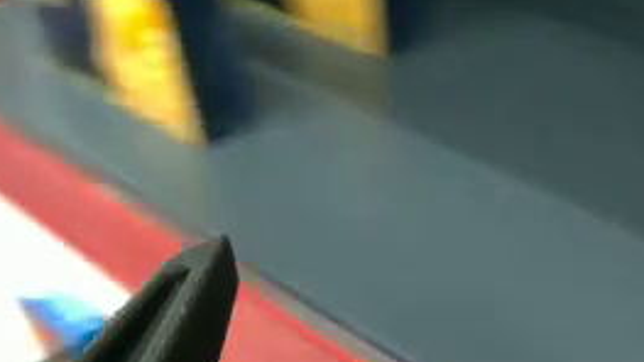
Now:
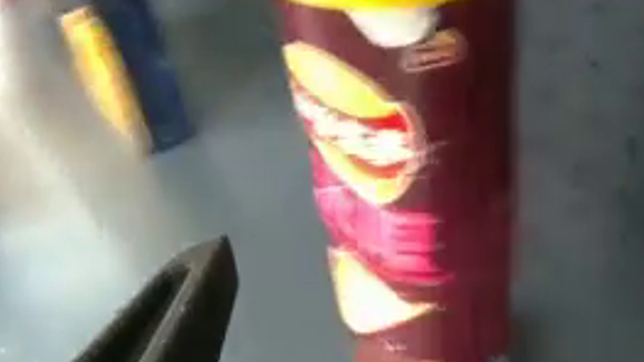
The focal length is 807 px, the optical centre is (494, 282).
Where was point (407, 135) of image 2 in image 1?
out of view
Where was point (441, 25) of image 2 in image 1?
out of view
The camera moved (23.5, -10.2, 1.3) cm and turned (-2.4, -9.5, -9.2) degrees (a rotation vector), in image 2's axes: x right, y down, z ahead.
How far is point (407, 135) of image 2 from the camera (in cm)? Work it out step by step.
Match in image 1: out of view, so can't triangulate
Depth by eye ≈ 22.4 cm
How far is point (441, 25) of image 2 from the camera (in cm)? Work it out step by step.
Match in image 1: out of view, so can't triangulate
Depth by eye ≈ 20.3 cm
